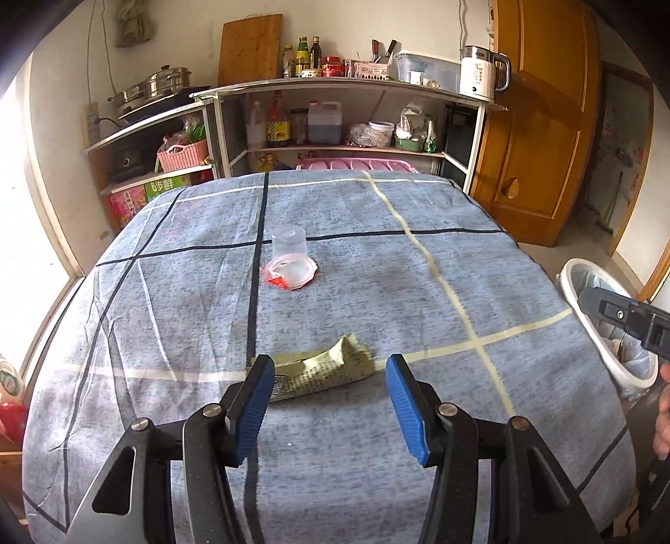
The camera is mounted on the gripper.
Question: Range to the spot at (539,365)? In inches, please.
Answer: 6.1 in

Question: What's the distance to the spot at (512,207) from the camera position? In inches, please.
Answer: 42.8 in

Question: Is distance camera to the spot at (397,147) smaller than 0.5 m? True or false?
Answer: False

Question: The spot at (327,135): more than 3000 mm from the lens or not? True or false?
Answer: False

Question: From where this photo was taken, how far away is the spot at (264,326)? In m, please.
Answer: 0.187 m

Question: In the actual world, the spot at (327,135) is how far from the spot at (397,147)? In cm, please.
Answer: 33.9 cm

